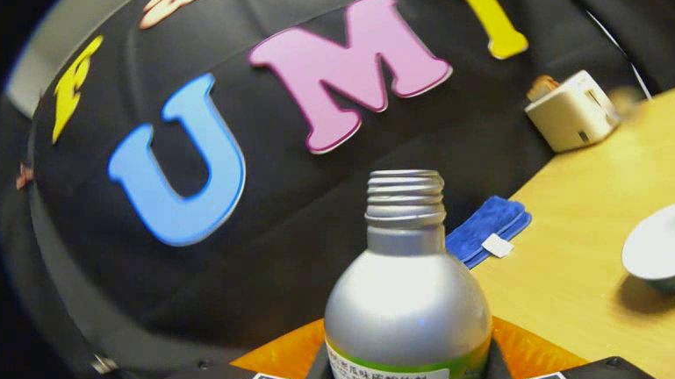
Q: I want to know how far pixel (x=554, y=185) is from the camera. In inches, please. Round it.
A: 18
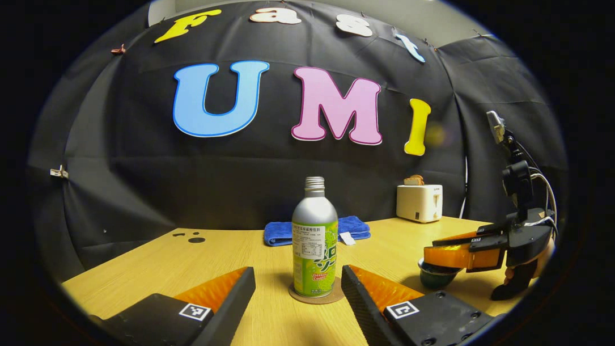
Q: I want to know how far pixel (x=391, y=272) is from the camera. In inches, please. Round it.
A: 11
